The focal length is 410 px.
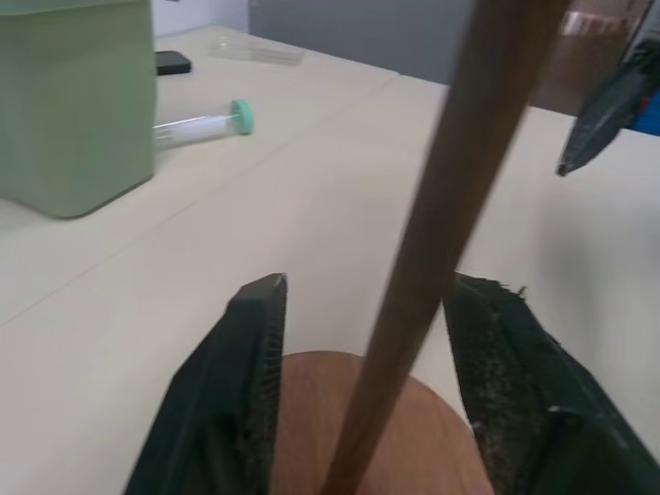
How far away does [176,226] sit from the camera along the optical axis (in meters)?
0.29

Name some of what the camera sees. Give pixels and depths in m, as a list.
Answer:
- pole (443,226): 0.066 m

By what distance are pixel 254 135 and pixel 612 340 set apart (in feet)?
1.13

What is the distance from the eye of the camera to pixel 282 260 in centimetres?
27.3

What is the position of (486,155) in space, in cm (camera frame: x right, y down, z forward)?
(2.4, -1.5, 6.3)

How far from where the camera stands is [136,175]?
0.31m

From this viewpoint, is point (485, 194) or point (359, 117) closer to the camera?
point (485, 194)

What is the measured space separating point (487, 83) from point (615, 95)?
151mm

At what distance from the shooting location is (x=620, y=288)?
280 millimetres

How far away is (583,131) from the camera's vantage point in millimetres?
161

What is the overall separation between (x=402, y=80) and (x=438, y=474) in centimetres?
56.2

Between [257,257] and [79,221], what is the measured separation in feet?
0.43

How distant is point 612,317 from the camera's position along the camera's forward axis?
257 mm

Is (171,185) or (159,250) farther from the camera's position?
(171,185)

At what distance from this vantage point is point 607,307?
263 millimetres

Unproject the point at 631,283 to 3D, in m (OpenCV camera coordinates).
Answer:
(0.214, 0.024, 0.285)

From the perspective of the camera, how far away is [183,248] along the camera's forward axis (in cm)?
27.7

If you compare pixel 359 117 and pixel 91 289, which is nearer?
pixel 91 289
